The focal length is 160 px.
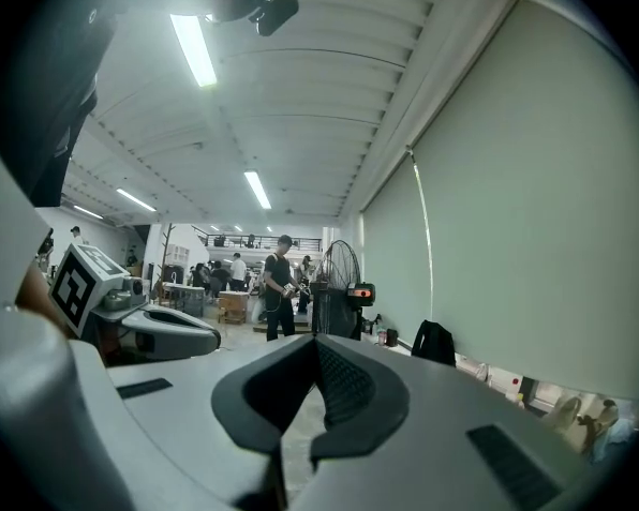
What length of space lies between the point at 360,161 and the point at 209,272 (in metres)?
4.606

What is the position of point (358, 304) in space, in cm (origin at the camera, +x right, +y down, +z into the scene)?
(26.9, 33.9, 106.5)

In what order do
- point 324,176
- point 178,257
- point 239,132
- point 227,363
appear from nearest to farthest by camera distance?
point 227,363, point 239,132, point 324,176, point 178,257

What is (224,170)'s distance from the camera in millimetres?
2386

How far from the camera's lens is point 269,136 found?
185.1 cm

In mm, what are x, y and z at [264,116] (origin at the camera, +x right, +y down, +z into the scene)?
(-657, -1683, 1531)

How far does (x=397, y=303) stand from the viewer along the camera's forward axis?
181.7 cm

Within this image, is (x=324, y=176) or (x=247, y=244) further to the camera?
(x=247, y=244)

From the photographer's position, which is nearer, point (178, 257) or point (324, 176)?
point (324, 176)

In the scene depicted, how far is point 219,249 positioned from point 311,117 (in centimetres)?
413.3

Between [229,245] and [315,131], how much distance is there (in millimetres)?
3835

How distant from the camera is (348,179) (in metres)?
2.800

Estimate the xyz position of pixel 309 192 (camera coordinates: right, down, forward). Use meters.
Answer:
(-0.210, -1.316, 3.218)

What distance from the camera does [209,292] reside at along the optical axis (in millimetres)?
3902

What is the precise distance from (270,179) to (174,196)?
2493 millimetres

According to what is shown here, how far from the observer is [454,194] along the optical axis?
1.011 metres

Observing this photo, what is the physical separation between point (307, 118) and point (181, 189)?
3.019m

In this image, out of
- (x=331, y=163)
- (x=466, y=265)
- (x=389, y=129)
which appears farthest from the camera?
(x=331, y=163)

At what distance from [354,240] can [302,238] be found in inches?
72.50

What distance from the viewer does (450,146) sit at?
96.1 cm

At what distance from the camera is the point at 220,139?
1.688 m

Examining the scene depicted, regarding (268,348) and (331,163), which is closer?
(268,348)

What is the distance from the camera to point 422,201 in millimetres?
1410
